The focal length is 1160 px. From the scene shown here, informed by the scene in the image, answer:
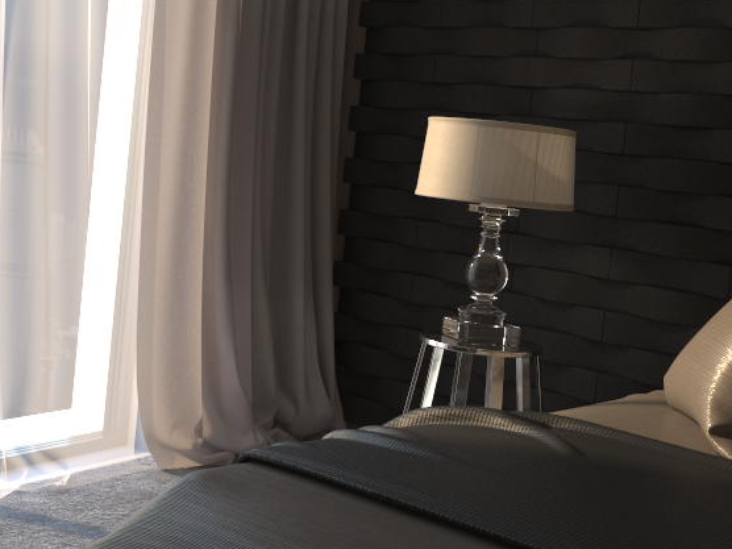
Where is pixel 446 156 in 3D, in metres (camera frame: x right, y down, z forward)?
(0.23, -0.33, 3.21)

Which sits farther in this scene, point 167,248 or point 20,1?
point 167,248

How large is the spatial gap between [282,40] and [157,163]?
0.72 metres

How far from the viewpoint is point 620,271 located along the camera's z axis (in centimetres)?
363

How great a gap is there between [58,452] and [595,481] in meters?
2.27

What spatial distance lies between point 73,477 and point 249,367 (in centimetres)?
72

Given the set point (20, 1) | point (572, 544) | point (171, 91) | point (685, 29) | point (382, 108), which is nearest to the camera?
point (572, 544)

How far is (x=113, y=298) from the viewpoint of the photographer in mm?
3740

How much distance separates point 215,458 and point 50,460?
60 centimetres

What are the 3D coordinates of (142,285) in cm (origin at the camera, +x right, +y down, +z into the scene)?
(-73, 3, 379)

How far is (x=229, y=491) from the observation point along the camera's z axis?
6.02ft

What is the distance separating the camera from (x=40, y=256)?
3.41 m

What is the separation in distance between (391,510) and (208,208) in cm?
235

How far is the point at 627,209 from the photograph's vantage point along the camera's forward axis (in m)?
3.61

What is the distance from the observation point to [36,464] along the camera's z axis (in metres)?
3.54

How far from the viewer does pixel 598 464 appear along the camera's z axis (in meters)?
1.94

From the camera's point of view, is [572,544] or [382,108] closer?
[572,544]

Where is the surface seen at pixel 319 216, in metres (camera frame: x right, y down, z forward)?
(-0.18, -0.22, 4.38)

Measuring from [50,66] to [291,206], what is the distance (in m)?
1.11

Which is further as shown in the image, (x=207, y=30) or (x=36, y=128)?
(x=207, y=30)

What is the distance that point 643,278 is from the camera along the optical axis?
3595 mm

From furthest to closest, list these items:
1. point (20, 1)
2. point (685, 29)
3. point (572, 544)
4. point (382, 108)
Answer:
point (382, 108) > point (685, 29) > point (20, 1) > point (572, 544)

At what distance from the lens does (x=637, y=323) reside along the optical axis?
361cm
